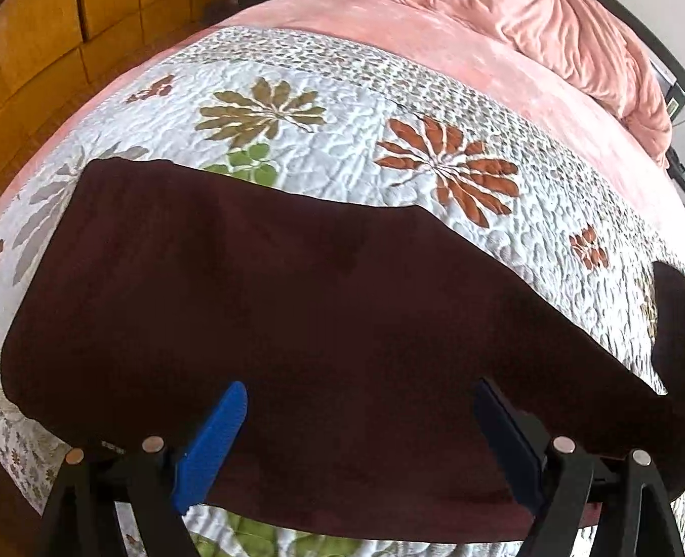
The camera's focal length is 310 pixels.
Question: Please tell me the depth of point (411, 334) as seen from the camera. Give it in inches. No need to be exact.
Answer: 7 inches

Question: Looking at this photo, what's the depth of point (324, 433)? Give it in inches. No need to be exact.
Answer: 6 inches

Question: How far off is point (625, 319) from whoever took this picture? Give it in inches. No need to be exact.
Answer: 10 inches

